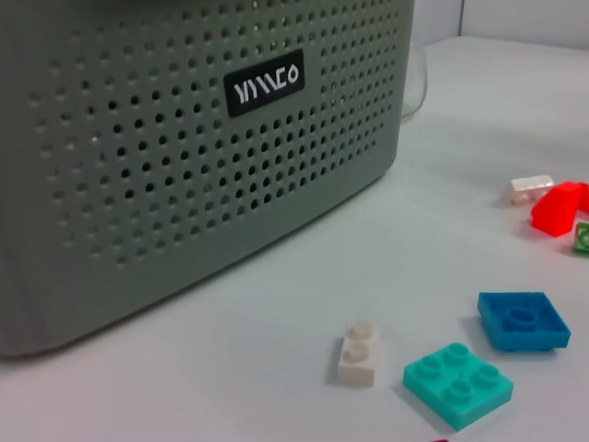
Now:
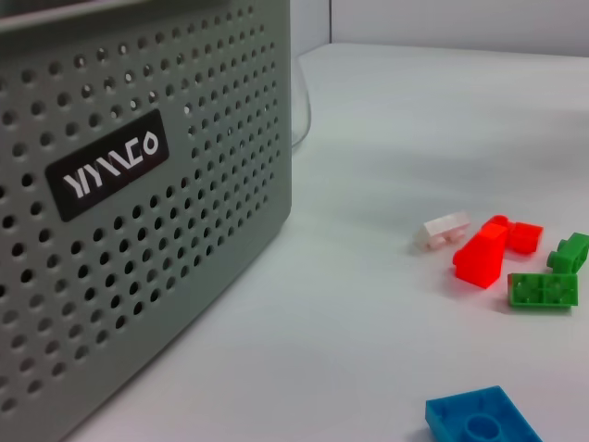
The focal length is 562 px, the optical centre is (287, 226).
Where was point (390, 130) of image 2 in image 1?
[501, 112]
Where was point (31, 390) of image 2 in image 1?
[192, 232]
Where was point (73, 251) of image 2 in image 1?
[232, 141]
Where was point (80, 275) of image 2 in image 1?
[233, 160]
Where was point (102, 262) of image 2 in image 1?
[248, 155]
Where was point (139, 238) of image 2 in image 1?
[275, 145]
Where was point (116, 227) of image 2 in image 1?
[261, 131]
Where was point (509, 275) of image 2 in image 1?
[577, 225]
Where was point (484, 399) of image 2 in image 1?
[529, 300]
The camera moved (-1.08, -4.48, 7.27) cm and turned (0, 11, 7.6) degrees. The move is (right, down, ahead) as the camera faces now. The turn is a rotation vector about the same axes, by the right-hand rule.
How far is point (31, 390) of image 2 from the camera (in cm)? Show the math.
Same point in image 1: (192, 232)
Lens distortion: small
With the camera's turn undone = (192, 232) rotated by (0, -11, -7.6) degrees = (78, 253)
Disparity in y = 253 - 390 = -137 px
Pixels from centre = 253 - 226 = 27 px
Depth = (focal length * move down - pixels from centre * move ahead) / disparity = (562 * (-4.48) - 27 * 7.27) / (-137) = (-2517.76 - 196.29) / (-137) = -2714.05 / (-137) = 19.8 cm
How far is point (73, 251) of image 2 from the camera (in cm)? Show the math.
Same point in image 1: (232, 141)
Lens distortion: small
With the camera's turn undone = (232, 141) rotated by (0, -11, -7.6) degrees = (108, 153)
Disparity in y = 153 - 251 = -98 px
Pixels from centre = 153 - 226 = -73 px
Depth = (focal length * move down - pixels from centre * move ahead) / disparity = (562 * (-4.48) - (-73) * 7.27) / (-98) = (-2517.76 - (-530.71)) / (-98) = -1987.05 / (-98) = 20.3 cm
